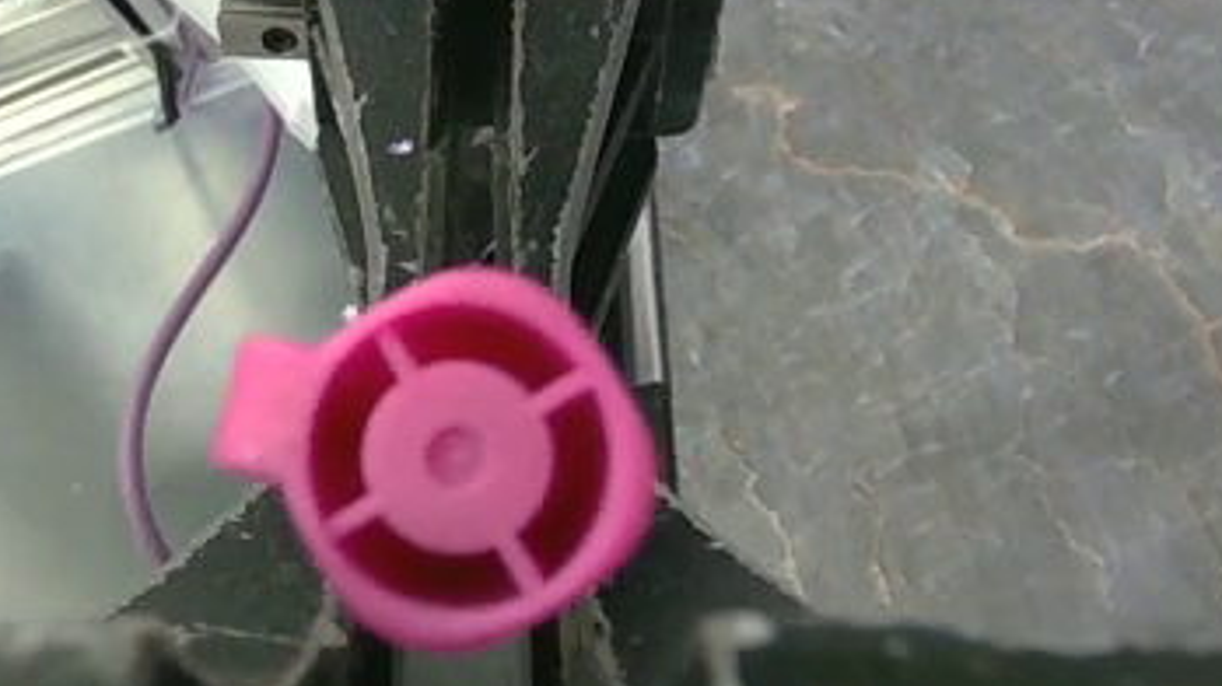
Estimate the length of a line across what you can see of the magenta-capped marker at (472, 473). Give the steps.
Actual span ≈ 1.8 cm
Opposite edges: (344, 331), (583, 596)
Span in pixels = √((583 - 344)² + (596 - 331)²) = 357 px
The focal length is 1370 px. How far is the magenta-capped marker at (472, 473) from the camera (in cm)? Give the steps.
Distance from the camera = focal length · actual span / span in pixels = 1370 · 1.8 / 357 = 6.9 cm
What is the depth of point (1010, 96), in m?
0.543
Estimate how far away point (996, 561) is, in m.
0.418
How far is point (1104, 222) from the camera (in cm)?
48.3
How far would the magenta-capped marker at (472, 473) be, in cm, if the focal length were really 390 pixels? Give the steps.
Distance from the camera = focal length · actual span / span in pixels = 390 · 1.8 / 357 = 2.0 cm
